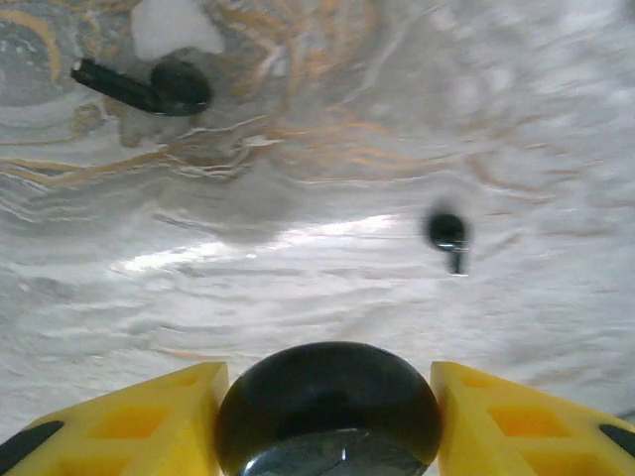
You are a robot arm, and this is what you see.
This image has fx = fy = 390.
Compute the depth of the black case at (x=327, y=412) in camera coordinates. 6.6 cm.
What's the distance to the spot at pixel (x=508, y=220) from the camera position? The spot at pixel (x=508, y=220) sits about 16.5 cm away.
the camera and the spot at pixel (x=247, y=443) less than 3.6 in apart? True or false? True
